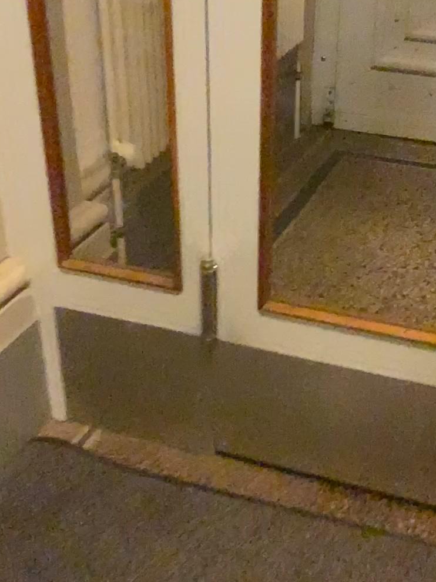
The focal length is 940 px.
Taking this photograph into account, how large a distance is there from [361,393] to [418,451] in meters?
0.17

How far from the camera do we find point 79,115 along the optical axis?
8.09 feet

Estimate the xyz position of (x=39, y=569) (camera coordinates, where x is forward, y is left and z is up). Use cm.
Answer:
(183, 35, -54)

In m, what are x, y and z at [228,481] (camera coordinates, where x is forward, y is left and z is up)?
(2.06, -0.02, -0.42)

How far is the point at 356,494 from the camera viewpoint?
1.98m

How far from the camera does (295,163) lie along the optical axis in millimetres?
3766

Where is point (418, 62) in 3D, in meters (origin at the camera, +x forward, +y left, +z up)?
(3.83, -0.82, 0.94)

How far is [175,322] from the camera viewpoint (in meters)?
1.96

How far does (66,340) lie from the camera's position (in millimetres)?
2134

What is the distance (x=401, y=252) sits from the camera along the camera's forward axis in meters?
3.09

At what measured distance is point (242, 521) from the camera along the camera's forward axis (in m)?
1.95

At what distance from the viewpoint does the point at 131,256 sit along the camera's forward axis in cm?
283

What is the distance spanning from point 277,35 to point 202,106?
2.13 m

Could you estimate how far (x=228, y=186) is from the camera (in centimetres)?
178
